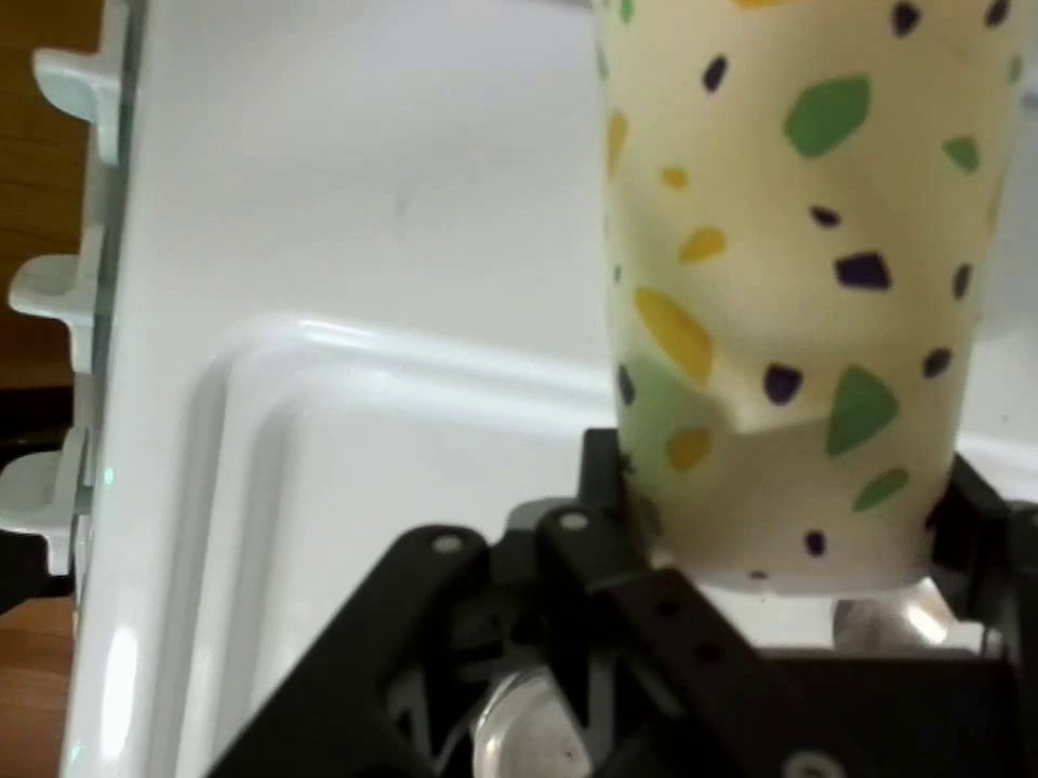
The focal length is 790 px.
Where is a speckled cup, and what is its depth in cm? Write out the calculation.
Position in the image: (811, 314)
Endpoints: (610, 298), (981, 298)
Size in pixels = 981 - 610 = 371 px
True size ~ 6.3 cm
Distance from the camera = focal length * true size / size in pixels = 790 * 6.3 / 371 = 13.4 cm
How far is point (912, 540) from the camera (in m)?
0.14
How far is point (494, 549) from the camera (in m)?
0.12
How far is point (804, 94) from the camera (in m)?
0.12
